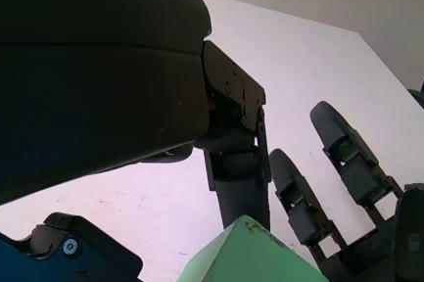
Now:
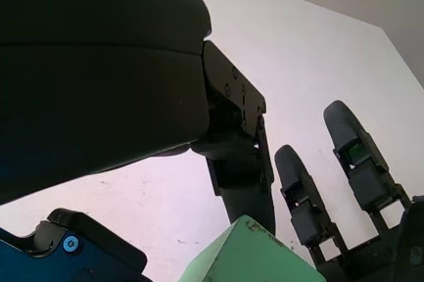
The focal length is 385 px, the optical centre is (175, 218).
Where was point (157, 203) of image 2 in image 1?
[156, 217]
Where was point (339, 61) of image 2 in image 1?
[320, 67]
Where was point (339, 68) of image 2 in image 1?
[321, 73]
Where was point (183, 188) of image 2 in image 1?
[181, 201]
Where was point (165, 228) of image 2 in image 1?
[167, 241]
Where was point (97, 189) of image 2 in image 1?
[96, 208]
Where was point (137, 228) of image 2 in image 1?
[139, 243]
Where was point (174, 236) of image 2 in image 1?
[176, 248]
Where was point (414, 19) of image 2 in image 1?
[388, 21]
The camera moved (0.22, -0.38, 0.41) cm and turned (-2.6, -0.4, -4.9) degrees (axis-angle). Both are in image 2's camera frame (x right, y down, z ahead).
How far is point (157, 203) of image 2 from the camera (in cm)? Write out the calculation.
In image 1: (156, 217)
Lens distortion: small
Without the rotation = (156, 217) rotated by (2.6, 0.4, 4.9) degrees = (160, 198)
Shift in y = 198 - 203 = -5 px, too small to triangulate
Depth ≈ 30.3 cm
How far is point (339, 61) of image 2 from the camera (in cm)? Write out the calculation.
In image 1: (320, 67)
Lens distortion: small
Without the rotation = (320, 67) rotated by (2.6, 0.4, 4.9) degrees = (339, 59)
Shift in y = 59 - 61 = -2 px, too small to triangulate
Depth ≈ 63.5 cm
